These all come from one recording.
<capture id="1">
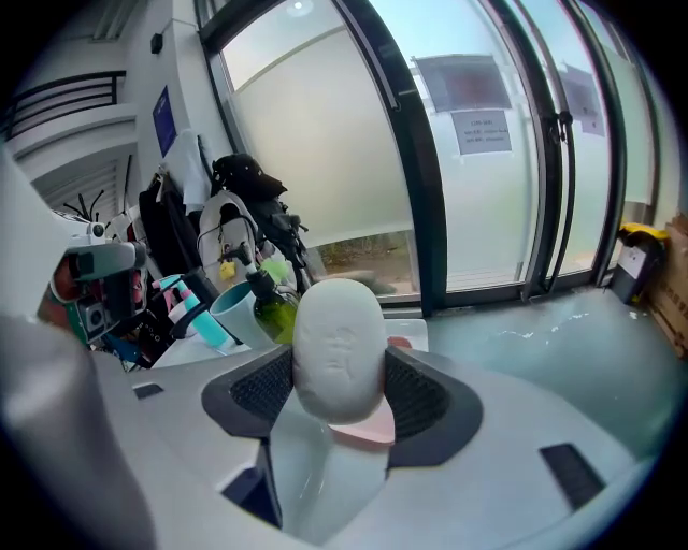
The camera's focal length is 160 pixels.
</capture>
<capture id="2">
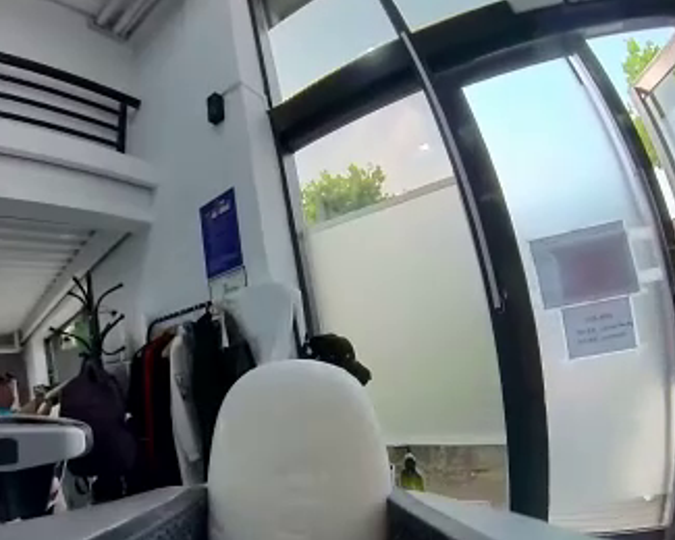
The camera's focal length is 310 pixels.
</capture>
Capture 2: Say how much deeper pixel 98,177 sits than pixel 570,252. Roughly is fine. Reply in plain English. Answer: Pixel 98,177 is farther from the camera than pixel 570,252 by 65 cm.
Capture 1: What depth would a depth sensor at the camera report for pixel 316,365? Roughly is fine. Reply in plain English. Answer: The picture puts pixel 316,365 at a depth of 8 cm.
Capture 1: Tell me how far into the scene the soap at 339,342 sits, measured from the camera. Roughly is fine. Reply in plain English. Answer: The soap at 339,342 is at a depth of 8 cm.
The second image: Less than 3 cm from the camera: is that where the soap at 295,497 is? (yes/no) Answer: No.
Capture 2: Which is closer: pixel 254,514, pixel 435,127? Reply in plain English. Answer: Between pixel 254,514 and pixel 435,127, the one more in the foreground is pixel 254,514.
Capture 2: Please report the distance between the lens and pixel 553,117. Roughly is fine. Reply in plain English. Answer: Pixel 553,117 lies at roughly 131 cm from the camera.
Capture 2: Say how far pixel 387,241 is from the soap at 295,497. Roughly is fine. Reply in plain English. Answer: A string stretched from pixel 387,241 to the soap at 295,497 would measure 162 cm.
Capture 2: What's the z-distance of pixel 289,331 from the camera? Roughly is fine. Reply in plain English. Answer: From the lens, pixel 289,331 is about 125 cm away.
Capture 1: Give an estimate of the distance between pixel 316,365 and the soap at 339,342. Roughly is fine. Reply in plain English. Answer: Taking depth into account, pixel 316,365 and the soap at 339,342 are 2 cm apart.
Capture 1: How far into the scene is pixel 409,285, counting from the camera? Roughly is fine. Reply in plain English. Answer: Looking through the camera, pixel 409,285 is about 122 cm away.
